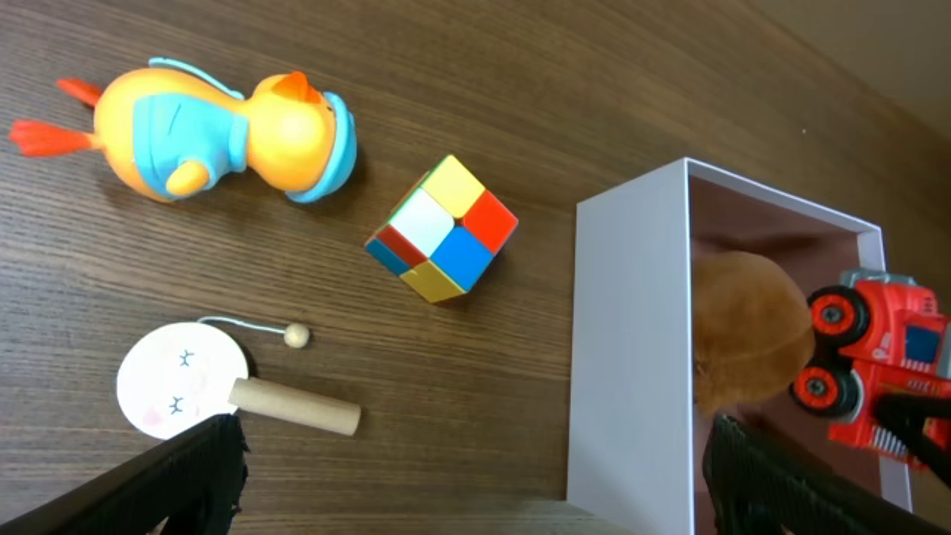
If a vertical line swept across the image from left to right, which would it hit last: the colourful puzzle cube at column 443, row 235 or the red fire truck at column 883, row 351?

The red fire truck

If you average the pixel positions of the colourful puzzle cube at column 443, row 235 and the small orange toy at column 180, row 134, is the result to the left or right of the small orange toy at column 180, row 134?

Right

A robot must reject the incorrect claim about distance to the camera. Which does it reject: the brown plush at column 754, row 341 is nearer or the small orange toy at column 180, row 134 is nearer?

The brown plush is nearer

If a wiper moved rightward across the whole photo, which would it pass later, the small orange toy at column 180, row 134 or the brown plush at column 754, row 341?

The brown plush

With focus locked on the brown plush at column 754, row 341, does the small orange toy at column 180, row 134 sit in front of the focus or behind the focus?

In front of the focus

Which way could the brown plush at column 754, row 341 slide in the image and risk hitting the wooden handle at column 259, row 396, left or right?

Left

